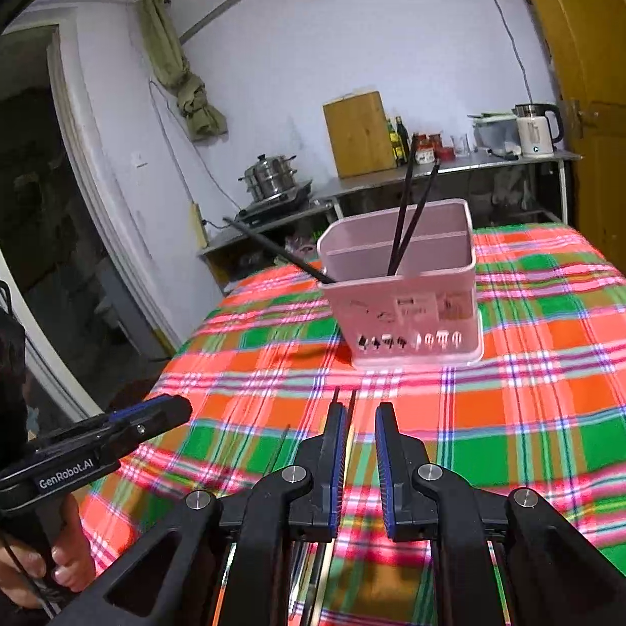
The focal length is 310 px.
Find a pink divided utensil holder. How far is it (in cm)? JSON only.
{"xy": [420, 316], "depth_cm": 28.1}
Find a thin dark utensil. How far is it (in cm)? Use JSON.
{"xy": [417, 215], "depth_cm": 21.1}
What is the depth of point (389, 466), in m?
0.08
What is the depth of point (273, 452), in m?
0.28
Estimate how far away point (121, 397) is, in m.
1.77
